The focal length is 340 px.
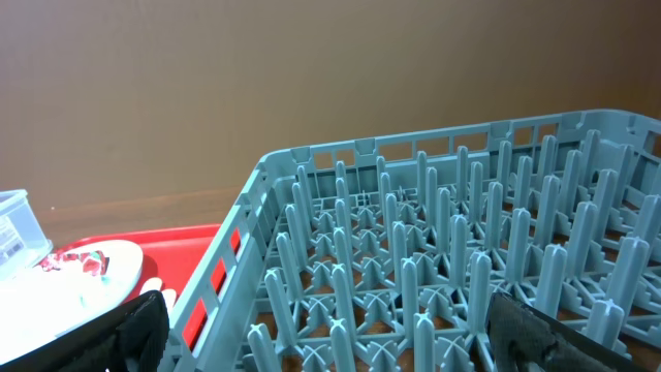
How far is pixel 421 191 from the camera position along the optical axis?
462mm

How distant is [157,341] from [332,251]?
0.316 m

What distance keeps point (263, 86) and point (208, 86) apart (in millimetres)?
98

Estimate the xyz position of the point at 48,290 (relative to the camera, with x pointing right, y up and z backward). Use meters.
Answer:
(-0.334, -0.127, -0.396)

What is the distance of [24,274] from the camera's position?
42.9cm

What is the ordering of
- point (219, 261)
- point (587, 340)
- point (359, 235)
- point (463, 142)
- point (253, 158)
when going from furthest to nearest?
point (253, 158) > point (463, 142) > point (359, 235) > point (219, 261) > point (587, 340)

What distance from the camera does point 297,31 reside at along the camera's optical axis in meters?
0.539

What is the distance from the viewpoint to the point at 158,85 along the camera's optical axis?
1.910ft

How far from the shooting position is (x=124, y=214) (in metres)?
0.622

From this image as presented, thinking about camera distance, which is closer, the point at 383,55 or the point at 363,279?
the point at 363,279

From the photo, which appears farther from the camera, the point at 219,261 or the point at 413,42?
the point at 413,42

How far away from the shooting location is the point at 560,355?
0.066m

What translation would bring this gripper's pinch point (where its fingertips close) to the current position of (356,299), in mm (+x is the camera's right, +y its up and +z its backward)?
(29, -77, -232)

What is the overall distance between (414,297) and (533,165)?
0.312 m

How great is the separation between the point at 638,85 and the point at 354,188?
511 millimetres

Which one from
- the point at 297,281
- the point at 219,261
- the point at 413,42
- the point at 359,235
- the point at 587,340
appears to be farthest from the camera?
the point at 413,42

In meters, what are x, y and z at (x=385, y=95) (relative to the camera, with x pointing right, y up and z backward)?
(0.101, 0.154, -0.577)

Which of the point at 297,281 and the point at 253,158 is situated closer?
the point at 297,281

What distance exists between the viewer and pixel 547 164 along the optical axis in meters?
0.439

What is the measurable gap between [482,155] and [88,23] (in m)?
0.660

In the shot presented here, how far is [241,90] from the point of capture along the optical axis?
58.1cm

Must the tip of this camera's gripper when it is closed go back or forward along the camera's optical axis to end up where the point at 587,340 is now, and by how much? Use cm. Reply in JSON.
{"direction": "back", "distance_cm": 2.9}

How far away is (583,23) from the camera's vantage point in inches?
20.52

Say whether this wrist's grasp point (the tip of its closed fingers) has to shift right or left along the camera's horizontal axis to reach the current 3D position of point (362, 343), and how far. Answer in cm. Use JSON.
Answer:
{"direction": "right", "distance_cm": 3.0}

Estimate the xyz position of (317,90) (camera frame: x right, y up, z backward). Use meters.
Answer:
(-0.017, 0.162, -0.577)

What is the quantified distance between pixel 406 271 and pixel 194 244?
329 millimetres

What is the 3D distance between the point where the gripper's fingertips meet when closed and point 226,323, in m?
0.220
